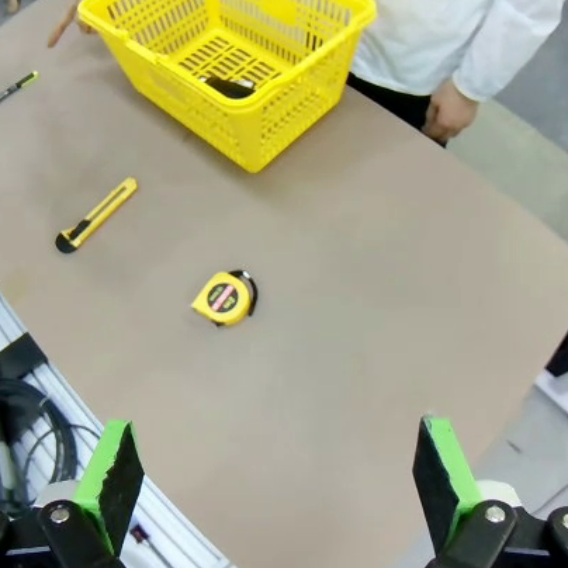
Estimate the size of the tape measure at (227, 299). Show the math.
Actual size: about 7.3 cm
Endpoints: (209, 318), (250, 277)
Size in pixels = sqrt((250 - 209)^2 + (318 - 277)^2) = 58 px
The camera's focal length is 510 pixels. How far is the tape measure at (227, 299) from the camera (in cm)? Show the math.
Distance from the camera = focal length * actual size / size in pixels = 510 * 7.3 / 58 = 64.2 cm
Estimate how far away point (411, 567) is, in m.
1.302
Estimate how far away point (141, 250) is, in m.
0.667
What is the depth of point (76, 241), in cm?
66.8
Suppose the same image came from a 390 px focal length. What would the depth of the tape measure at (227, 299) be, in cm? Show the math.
Distance from the camera = focal length * actual size / size in pixels = 390 * 7.3 / 58 = 49.1 cm
